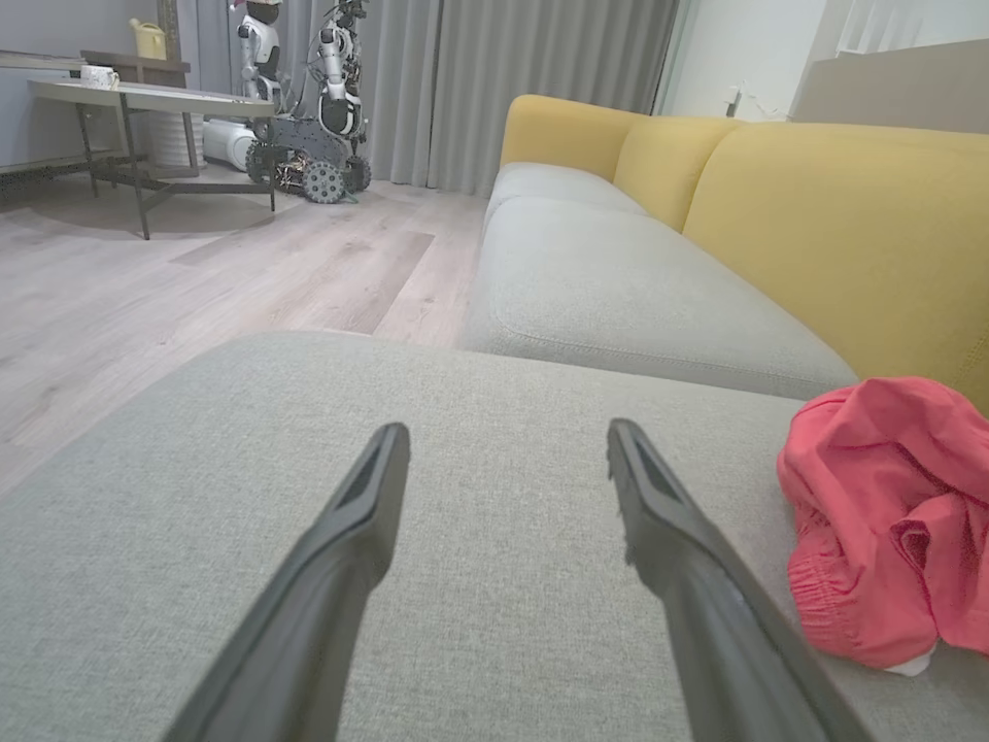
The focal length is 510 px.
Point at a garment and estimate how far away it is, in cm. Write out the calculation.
Pixel: (946, 552)
Edge pixels: (926, 379), (954, 646)
Apparent size = sqrt((954 - 926)^2 + (646 - 379)^2) = 268 px
Real size ≈ 13.1 cm
Depth = focal length * real size / apparent size = 510 * 13.1 / 268 = 24.9 cm
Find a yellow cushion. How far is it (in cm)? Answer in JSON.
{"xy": [672, 142], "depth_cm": 179.5}
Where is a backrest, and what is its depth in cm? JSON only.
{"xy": [955, 248], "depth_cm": 63.9}
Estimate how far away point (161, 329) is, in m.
1.173
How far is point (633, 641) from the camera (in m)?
0.229
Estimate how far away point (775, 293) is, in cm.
102.8
